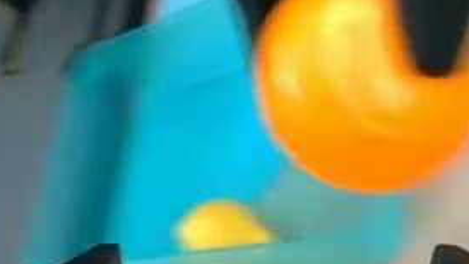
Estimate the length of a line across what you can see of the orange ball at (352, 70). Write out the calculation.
True span ≈ 5.0 cm
Opposite edges: (272, 12), (462, 150)
Span in pixels = sqrt((462 - 272)^2 + (150 - 12)^2) = 235 px
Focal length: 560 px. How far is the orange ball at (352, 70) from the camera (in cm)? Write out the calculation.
Depth = focal length * true span / span in pixels = 560 * 5.0 / 235 = 11.9 cm
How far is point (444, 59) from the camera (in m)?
0.105
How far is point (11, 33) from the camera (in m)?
2.859
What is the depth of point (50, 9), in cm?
271.1
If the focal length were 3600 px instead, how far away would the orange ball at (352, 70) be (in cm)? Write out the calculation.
Depth = focal length * true span / span in pixels = 3600 * 5.0 / 235 = 76.6 cm
